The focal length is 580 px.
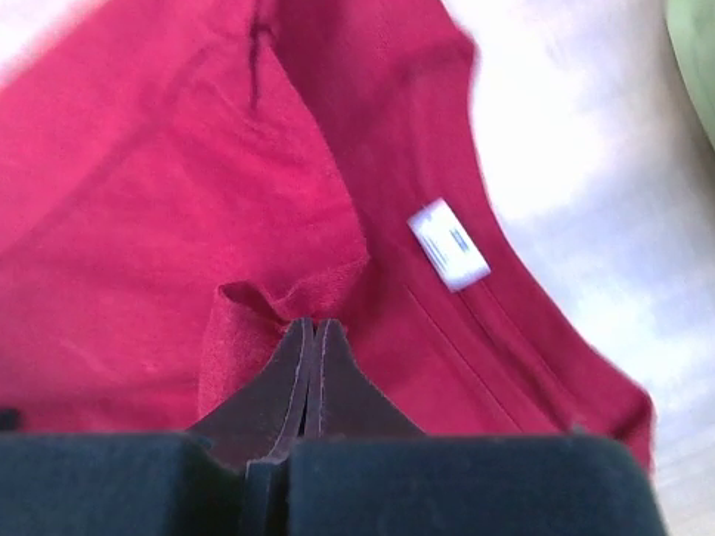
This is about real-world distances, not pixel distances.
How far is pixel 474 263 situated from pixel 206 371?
0.362 feet

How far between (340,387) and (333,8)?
0.529ft

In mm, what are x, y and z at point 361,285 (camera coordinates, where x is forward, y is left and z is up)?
(219, -1, -7)

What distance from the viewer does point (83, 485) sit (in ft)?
0.10

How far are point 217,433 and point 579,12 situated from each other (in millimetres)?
196

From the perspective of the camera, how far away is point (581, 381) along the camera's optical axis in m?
0.22

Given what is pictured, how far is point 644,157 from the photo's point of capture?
20.8 cm

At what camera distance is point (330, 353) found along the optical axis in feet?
0.39

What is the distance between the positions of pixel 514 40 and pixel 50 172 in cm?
18.7

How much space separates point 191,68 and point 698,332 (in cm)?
21.2

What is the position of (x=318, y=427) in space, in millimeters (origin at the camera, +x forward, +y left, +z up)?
(82, 6, -22)

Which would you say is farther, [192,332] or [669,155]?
[192,332]

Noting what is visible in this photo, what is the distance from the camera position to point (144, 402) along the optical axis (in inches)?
9.23

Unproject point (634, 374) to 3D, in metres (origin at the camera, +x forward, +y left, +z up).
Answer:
(0.216, -0.102, -0.039)

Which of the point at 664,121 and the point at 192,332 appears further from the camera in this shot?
the point at 192,332

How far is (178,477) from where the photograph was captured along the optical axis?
0.120 feet

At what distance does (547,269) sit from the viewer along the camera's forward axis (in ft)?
0.71

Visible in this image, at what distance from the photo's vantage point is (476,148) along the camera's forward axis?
21.2cm

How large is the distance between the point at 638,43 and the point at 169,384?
21.8 cm

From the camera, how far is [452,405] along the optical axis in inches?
8.68

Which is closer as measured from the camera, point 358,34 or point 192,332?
point 358,34
